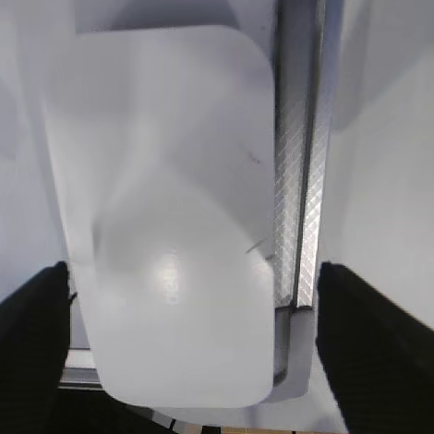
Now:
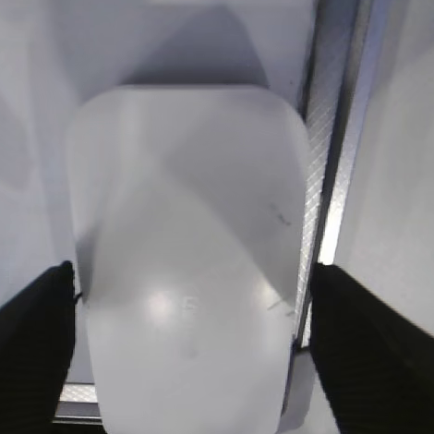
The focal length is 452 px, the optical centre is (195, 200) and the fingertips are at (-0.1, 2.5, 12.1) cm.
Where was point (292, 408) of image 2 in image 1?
[292, 374]
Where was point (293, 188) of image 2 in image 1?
[262, 131]
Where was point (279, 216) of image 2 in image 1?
[249, 155]
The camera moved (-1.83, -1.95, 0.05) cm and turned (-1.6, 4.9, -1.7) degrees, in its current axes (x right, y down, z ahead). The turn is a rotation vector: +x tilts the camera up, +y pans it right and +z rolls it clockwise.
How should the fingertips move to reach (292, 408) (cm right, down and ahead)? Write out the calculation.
Same point in image 1: (292, 374)
Lens distortion: small
With the camera's turn undone = (292, 374) rotated by (1.6, -4.9, 1.7) degrees = (247, 360)
Shift in y = 360 - 408 = -48 px
Pixels from centre = 360 - 200 = 160 px
Depth = (focal length * move down - pixels from centre * move ahead) / shift = (452 * (-1.95) - 160 * 0.05) / (-48) = (-881.4 - 8) / (-48) = -889.4 / (-48) = 18.5 cm
Right of the camera = (x - centre x) * depth / focal length = (292 - 195) * 18.5 / 452 = 4.0 cm
Down from the camera = (y - centre y) * depth / focal length = (408 - 200) * 18.5 / 452 = 8.5 cm
Offset = (right, down, depth) - fingertips = (4.0, 8.5, 18.5) - (-0.1, 2.5, 12.1) = (4.1, 6.0, 6.4) cm
Between the fingers? no
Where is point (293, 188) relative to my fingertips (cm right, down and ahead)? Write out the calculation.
Same point in image 1: (262, 131)
Lens distortion: small
With the camera's turn undone = (262, 131) rotated by (1.6, -4.9, 1.7) degrees = (225, 120)
Shift in x = 225 - 293 = -68 px
Pixels from centre = 225 - 195 = 30 px
Depth = (focal length * move right - pixels from centre * move ahead) / shift = (452 * (-1.83) - 30 * 0.05) / (-68) = (-827.16 - 1.5) / (-68) = -828.66 / (-68) = 12.2 cm
Right of the camera = (x - centre x) * depth / focal length = (293 - 195) * 12.2 / 452 = 2.6 cm
Down from the camera = (y - centre y) * depth / focal length = (188 - 200) * 12.2 / 452 = -0.3 cm
Offset = (right, down, depth) - fingertips = (2.6, -0.3, 12.2) - (-0.1, 2.5, 12.1) = (2.7, -2.8, 0.1) cm
Between the fingers? no
